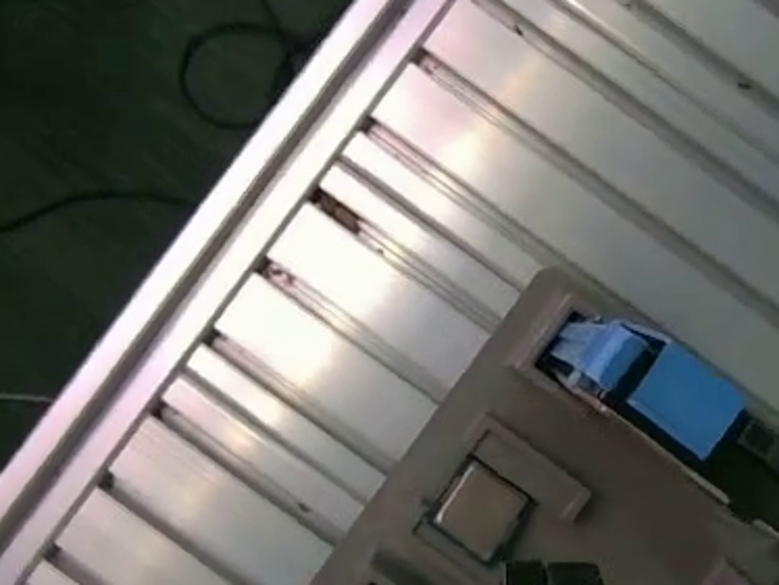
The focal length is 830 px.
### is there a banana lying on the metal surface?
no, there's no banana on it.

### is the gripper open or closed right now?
it's hard to say for sure, since only the dark tips at the bottom edge are in view, but they look close together.

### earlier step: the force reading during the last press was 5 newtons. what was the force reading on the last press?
5 newtons

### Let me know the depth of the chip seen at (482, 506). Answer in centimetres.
about 35.8 cm

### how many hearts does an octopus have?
three hearts

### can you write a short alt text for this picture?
a grooved metal work surface with a grey fixture holding a square metallic piece and some bright blue parts.

